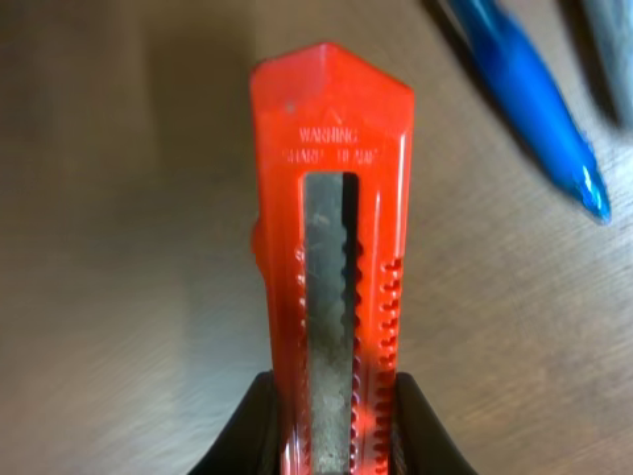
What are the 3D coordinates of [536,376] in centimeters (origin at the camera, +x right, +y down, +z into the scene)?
(7.5, 4.7, 14.1)

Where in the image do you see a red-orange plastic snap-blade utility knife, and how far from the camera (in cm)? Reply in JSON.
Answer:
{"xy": [334, 198], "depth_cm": 6.7}

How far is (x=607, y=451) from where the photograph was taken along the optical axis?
153 mm

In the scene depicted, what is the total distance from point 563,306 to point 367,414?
0.275 feet

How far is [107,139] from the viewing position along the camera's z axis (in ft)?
0.401

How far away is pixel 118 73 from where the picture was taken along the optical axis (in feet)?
0.373

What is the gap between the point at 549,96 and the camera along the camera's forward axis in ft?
0.316

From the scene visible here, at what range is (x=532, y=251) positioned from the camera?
0.121 metres

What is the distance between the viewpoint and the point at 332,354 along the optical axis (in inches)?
3.03

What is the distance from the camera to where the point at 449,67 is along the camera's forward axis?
4.05 inches

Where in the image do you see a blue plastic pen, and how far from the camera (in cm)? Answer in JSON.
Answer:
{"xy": [532, 106], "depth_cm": 9.7}

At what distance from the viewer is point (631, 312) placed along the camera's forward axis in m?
0.126

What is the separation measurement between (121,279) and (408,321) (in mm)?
95

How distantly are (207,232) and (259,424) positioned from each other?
2.91 inches

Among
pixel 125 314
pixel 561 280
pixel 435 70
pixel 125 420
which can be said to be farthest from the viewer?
pixel 125 420

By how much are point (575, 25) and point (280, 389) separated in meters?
0.103

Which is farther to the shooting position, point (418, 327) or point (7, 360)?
point (7, 360)

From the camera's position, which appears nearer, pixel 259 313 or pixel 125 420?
pixel 259 313

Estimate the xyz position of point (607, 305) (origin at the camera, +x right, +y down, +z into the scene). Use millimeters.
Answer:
(89, 21, 126)
